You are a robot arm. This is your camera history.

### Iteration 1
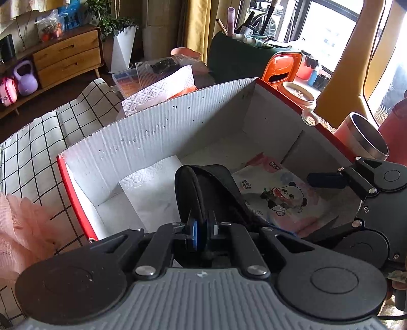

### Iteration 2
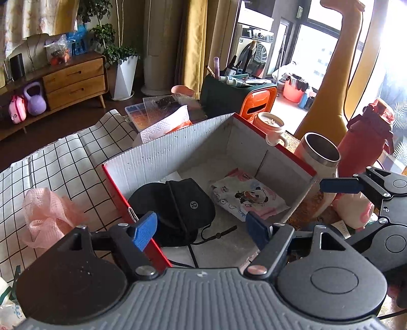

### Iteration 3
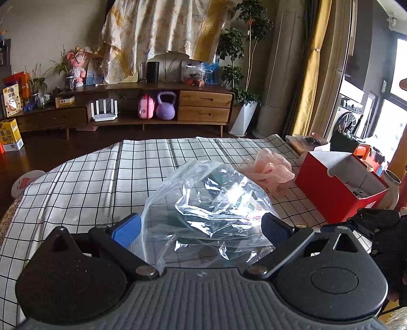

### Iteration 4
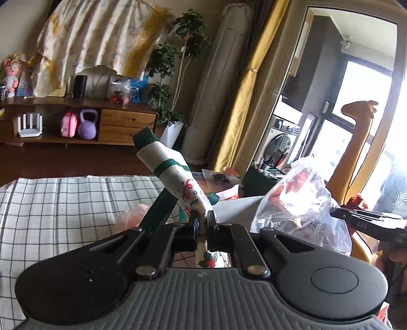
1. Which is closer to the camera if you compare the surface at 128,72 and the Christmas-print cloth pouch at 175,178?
The Christmas-print cloth pouch at 175,178
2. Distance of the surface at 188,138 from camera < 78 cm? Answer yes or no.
No
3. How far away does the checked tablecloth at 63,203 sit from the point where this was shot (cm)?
~40.9 cm
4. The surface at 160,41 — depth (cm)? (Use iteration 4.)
~140.8 cm
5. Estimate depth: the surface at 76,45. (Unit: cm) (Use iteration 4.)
~106.4 cm
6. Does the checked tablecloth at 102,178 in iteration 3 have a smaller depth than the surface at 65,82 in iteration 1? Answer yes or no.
Yes
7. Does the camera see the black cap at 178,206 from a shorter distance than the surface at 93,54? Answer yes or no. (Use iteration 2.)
Yes
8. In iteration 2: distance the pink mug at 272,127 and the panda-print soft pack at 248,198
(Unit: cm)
~19.1 cm
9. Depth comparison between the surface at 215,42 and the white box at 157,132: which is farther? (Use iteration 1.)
The surface at 215,42
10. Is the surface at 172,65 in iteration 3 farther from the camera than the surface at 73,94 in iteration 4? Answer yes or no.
Yes
